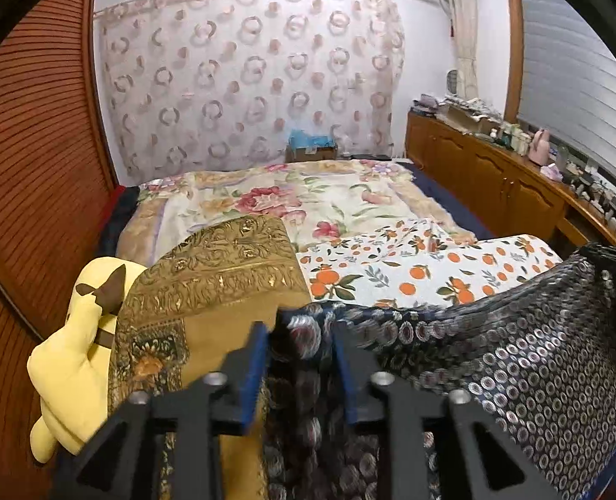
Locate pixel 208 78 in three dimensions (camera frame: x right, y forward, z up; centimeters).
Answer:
(-66.3, 139.7, 118.2)

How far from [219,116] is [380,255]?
155.2 centimetres

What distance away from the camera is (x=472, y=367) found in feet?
0.571

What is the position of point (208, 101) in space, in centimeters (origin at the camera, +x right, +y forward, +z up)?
(-68.0, 149.7, 103.9)

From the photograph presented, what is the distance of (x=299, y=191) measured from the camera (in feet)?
3.521

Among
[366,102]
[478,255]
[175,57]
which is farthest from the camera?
[366,102]

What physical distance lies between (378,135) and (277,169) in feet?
3.844

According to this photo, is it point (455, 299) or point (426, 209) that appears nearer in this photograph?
point (455, 299)

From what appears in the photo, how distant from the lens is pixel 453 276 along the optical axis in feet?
0.999

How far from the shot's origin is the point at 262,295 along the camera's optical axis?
207 millimetres

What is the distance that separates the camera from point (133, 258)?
64.8cm

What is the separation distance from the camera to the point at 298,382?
4.06 inches

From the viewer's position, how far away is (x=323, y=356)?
104mm

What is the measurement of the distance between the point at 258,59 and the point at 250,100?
0.316 meters

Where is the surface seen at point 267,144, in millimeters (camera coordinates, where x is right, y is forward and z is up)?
(-299, 1816, 791)

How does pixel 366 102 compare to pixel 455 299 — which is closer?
pixel 455 299

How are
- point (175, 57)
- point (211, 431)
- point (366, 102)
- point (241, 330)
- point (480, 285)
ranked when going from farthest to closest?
point (366, 102) > point (175, 57) > point (480, 285) > point (241, 330) > point (211, 431)

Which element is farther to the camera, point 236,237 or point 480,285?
point 480,285

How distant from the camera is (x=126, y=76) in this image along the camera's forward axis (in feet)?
3.796

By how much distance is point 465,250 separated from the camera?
0.347 m

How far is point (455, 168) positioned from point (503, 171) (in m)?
0.442

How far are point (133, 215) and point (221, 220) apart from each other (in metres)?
0.365

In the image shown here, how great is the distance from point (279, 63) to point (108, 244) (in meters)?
1.590
